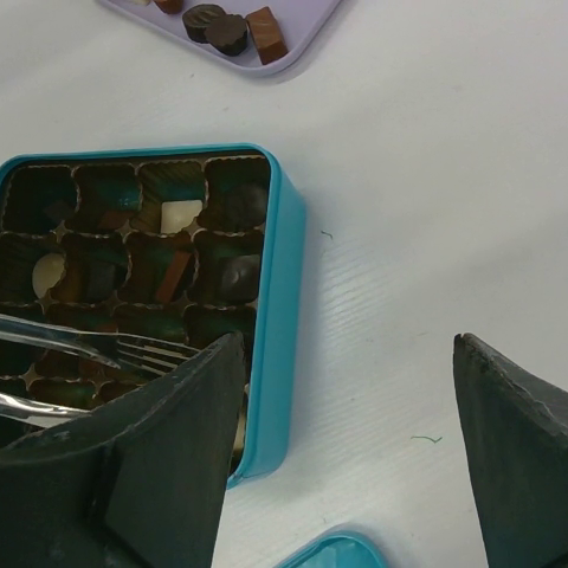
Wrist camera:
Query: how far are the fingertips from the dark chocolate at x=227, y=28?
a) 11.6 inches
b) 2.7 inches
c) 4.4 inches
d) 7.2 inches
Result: a) 11.6 inches
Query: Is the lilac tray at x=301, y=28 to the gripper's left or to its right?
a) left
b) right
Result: a) left
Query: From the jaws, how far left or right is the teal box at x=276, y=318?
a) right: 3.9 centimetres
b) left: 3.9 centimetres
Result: b) left: 3.9 centimetres
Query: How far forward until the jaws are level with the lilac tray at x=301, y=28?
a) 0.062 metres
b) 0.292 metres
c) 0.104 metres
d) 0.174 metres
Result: b) 0.292 metres
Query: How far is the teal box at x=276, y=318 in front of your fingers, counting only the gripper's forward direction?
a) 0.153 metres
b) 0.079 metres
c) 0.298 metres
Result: b) 0.079 metres
